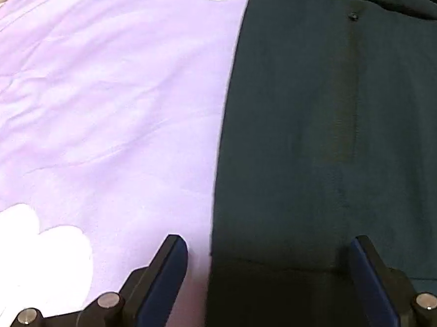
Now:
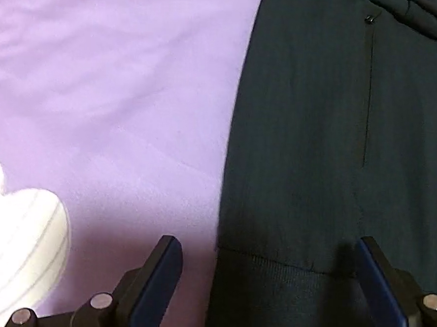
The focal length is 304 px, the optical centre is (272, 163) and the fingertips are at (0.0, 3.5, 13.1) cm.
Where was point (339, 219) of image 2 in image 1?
[322, 218]
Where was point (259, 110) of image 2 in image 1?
[242, 128]
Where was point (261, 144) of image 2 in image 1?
[245, 159]
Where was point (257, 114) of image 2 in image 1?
[241, 133]
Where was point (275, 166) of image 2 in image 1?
[260, 177]
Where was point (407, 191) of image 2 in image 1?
[402, 178]
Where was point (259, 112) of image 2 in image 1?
[243, 130]
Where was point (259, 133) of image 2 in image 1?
[243, 150]
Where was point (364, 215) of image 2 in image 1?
[352, 211]
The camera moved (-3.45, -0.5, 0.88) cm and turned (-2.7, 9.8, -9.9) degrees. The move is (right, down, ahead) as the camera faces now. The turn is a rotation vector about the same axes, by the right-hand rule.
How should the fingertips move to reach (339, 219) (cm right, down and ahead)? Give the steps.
Same point in image 1: (322, 218)
Lens distortion: small
Without the rotation = (322, 218) rotated by (2.7, -9.8, 9.9) degrees = (261, 206)
Disparity in x = 261 - 339 = -78 px
Pixels from centre = 261 - 272 = -11 px
Depth = (focal length × move right - pixels from centre × move ahead) / disparity = (304 × (-3.45) - (-11) × 0.88) / (-78) = (-1048.8 - (-9.68)) / (-78) = -1039.12 / (-78) = 13.3 cm
Right of the camera = (x - centre x) × depth / focal length = (339 - 272) × 13.3 / 304 = 2.9 cm
Down from the camera = (y - centre y) × depth / focal length = (219 - 163) × 13.3 / 304 = 2.5 cm
Offset = (right, down, depth) - fingertips = (2.9, 2.5, 13.3) - (0.0, 3.5, 13.1) = (2.9, -1.0, 0.2) cm
Would closing now pinch that exact spot? maybe
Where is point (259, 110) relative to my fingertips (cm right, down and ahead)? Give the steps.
Same point in image 1: (242, 128)
Lens distortion: small
Without the rotation = (242, 128) rotated by (2.7, -9.8, 9.9) degrees = (196, 103)
Disparity in x = 196 - 259 = -63 px
Pixels from centre = 196 - 272 = -76 px
Depth = (focal length × move right - pixels from centre × move ahead) / disparity = (304 × (-3.45) - (-76) × 0.88) / (-63) = (-1048.8 - (-66.88)) / (-63) = -981.92 / (-63) = 15.6 cm
Right of the camera = (x - centre x) × depth / focal length = (259 - 272) × 15.6 / 304 = -0.7 cm
Down from the camera = (y - centre y) × depth / focal length = (110 - 163) × 15.6 / 304 = -2.7 cm
Offset = (right, down, depth) - fingertips = (-0.7, -2.7, 15.6) - (0.0, 3.5, 13.1) = (-0.7, -6.2, 2.5) cm
Would closing now pinch that exact spot? no
